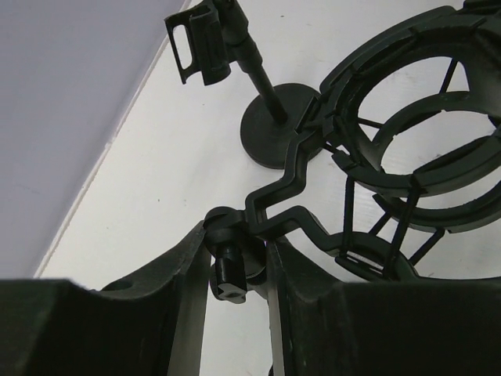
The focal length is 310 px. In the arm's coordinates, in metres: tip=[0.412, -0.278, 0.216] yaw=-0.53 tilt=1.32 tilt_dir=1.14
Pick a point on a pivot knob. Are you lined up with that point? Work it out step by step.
Pivot knob: at (232, 262)
Going straight down, the gripper lands at: (239, 230)
Offset right in the picture ≈ 0.007 m, ignoring height (the point only appears left of the landing spot because of the viewpoint)
Offset up in the picture ≈ -0.020 m
Picture right, in the arm's axes = (cos(yaw), sin(yaw)) = (cos(-0.53), sin(-0.53)) = (0.863, -0.506)
Picture up, in the arm's axes = (-sin(yaw), cos(yaw)) = (0.506, 0.863)
Move = offset right × picture right + offset up × picture up = 0.007 × (0.863, -0.506) + (-0.020) × (0.506, 0.863) = (-0.004, -0.021) m
Target = tip + move = (0.412, -0.278) + (-0.004, -0.021) = (0.408, -0.299) m
Length of the move = √((-0.004)² + (-0.021)²) = 0.021 m
Lined up (within 0.02 m)? 0.021 ≥ 0.02, so no
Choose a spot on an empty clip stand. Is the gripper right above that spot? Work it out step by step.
Empty clip stand: at (205, 41)
Going straight down, the gripper lands at: (239, 230)
Offset right in the picture ≈ -0.025 m
Offset up in the picture ≈ 0.135 m
Picture right, in the arm's axes = (cos(yaw), sin(yaw)) = (cos(-0.53), sin(-0.53)) = (0.863, -0.506)
Picture up, in the arm's axes = (-sin(yaw), cos(yaw)) = (0.506, 0.863)
Move = offset right × picture right + offset up × picture up = -0.025 × (0.863, -0.506) + 0.135 × (0.506, 0.863) = (0.047, 0.129) m
Target = tip + move = (0.412, -0.278) + (0.047, 0.129) = (0.459, -0.149) m
Length of the move = √(0.047² + 0.129²) = 0.137 m
Lined up (within 0.02 m)? 0.137 ≥ 0.02, so no
